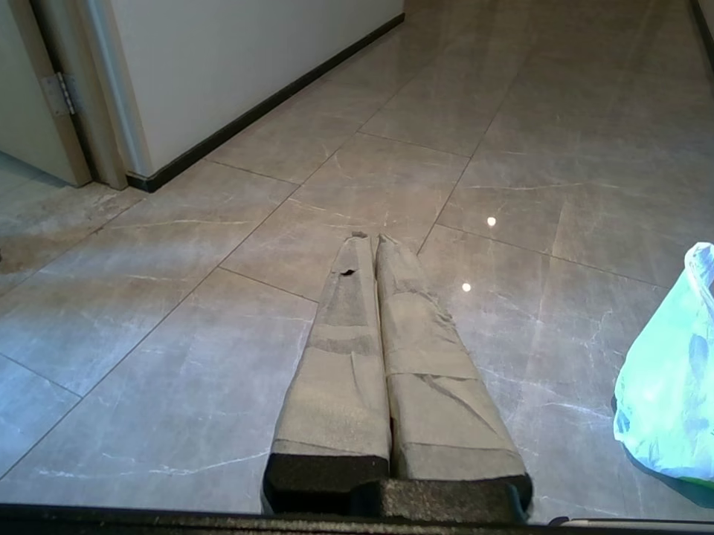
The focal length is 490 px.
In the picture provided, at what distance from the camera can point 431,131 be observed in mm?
1767

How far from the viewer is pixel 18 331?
95.2cm

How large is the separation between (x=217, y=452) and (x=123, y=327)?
370mm

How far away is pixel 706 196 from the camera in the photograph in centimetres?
151.5

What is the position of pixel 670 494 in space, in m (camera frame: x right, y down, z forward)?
(0.495, 0.361, 0.786)

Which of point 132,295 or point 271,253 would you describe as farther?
point 271,253

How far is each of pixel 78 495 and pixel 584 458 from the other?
817mm

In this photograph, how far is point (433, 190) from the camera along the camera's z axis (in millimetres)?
1453

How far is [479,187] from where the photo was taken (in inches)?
58.36

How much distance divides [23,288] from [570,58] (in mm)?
2566

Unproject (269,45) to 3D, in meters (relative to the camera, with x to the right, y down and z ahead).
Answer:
(-0.316, -0.795, 1.717)

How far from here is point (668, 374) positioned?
0.772 metres

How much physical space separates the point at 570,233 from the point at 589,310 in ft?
0.966

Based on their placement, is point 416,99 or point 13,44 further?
point 416,99

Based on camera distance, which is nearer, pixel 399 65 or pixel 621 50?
pixel 399 65

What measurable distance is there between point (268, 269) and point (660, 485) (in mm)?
852

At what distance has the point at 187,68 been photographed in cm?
136.9

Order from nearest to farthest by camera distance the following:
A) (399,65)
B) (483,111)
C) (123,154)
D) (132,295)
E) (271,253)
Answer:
1. (132,295)
2. (271,253)
3. (123,154)
4. (483,111)
5. (399,65)

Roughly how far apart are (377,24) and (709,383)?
7.828 ft

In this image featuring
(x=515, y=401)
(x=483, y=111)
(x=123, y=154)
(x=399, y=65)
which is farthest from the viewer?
(x=399, y=65)

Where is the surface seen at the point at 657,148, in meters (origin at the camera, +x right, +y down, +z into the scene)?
(1.044, -0.414, 1.749)

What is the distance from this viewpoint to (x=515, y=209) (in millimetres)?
1399

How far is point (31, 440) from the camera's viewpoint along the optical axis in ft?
2.535
